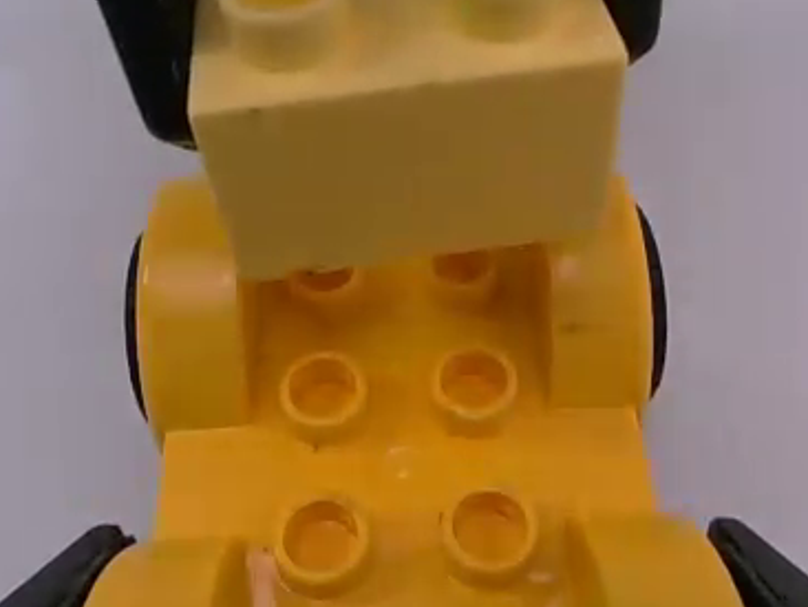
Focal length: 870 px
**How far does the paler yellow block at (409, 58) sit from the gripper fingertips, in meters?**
0.058

